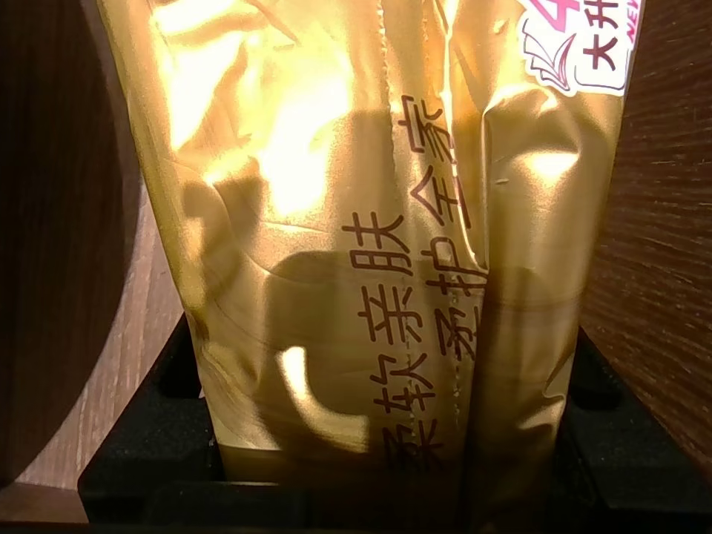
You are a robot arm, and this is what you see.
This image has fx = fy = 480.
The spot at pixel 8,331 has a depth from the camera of 6.8 in.
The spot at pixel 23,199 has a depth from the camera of 6.5 in.
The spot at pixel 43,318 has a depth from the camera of 6.9 in.
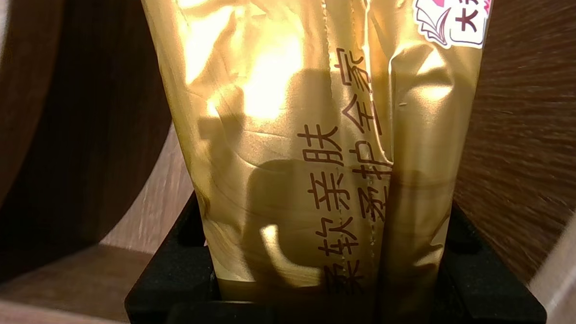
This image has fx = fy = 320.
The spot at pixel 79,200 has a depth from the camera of 7.8 in.
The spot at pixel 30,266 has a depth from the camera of 6.8 in.
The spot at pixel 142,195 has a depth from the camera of 7.9 in.
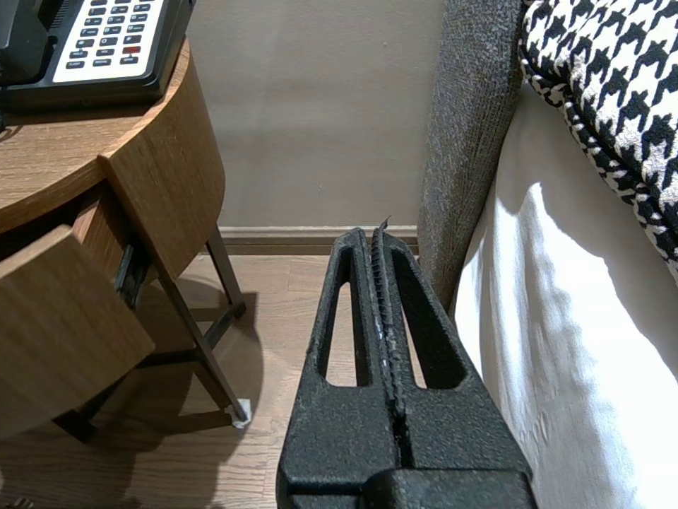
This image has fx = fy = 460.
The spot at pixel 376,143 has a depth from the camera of 29.0 in.
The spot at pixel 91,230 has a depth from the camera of 13.2 in.
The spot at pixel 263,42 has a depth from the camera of 25.0 in.
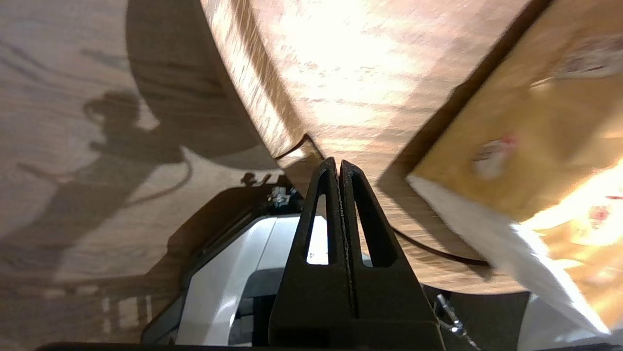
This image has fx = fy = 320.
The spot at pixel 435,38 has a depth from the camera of 5.7 in.
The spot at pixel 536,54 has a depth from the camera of 5.5 in.
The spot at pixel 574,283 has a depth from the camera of 4.8 in.
